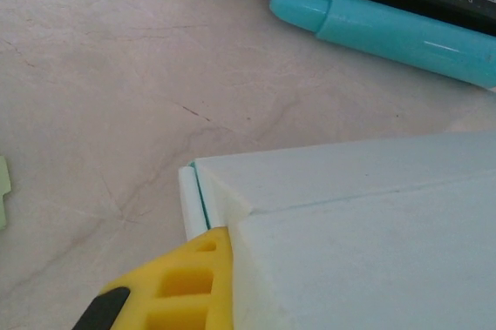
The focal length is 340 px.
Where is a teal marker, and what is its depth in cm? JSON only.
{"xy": [483, 60], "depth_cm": 22.4}
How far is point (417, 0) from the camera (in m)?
0.221
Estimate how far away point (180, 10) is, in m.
0.223
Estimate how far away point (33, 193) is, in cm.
16.6
